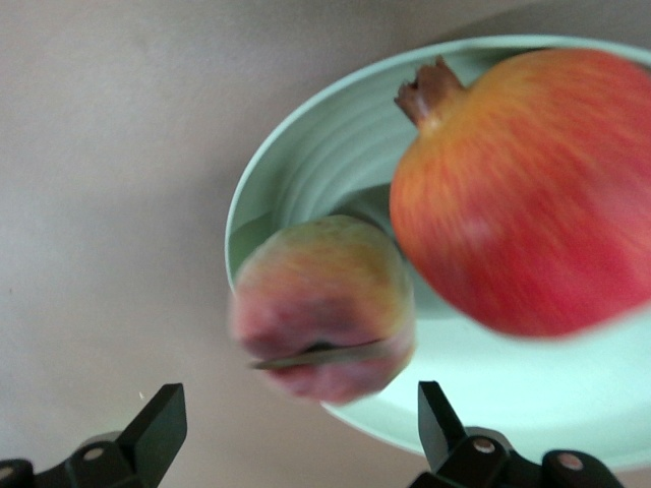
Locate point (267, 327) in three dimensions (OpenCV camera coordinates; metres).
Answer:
(-0.024, 0.033, 0.157)

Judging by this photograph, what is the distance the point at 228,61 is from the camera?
0.164m

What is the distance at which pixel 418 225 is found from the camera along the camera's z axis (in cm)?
12.0

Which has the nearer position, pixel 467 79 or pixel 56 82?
pixel 467 79

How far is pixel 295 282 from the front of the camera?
0.503ft

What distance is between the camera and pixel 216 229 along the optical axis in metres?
0.224

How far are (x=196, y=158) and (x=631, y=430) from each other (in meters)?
0.253

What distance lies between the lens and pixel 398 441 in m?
0.242

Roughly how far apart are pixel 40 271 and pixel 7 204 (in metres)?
0.063

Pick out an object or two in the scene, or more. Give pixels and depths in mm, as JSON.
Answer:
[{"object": "peach", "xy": [323, 306], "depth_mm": 150}, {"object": "pomegranate", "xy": [529, 194], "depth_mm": 96}]

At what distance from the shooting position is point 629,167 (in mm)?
90

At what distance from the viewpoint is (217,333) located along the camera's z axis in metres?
0.284

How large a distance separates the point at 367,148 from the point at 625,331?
0.142m

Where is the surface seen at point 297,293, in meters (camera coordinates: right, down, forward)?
(-0.012, 0.018, 0.152)

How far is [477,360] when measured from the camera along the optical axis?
0.703ft

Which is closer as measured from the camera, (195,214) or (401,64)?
(401,64)

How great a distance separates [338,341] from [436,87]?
0.312 ft

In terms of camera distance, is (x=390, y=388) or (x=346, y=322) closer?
(x=346, y=322)
